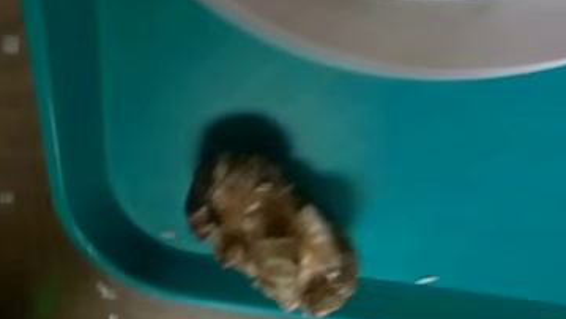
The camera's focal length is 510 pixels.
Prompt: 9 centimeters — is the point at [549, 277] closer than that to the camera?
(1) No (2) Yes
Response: 1

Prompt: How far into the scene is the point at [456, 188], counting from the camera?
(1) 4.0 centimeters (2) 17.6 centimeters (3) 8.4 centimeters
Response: 2

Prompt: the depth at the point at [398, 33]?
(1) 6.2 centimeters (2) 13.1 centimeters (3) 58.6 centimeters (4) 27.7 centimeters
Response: 2

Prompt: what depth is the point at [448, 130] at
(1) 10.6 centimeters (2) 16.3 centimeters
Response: 2

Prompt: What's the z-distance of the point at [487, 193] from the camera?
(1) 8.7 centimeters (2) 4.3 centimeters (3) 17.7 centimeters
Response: 3

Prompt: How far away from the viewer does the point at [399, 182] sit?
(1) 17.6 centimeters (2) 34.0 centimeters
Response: 1

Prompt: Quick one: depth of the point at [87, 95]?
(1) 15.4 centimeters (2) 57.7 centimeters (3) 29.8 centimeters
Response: 1

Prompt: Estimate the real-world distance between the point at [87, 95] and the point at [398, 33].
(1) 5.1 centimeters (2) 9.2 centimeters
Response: 2

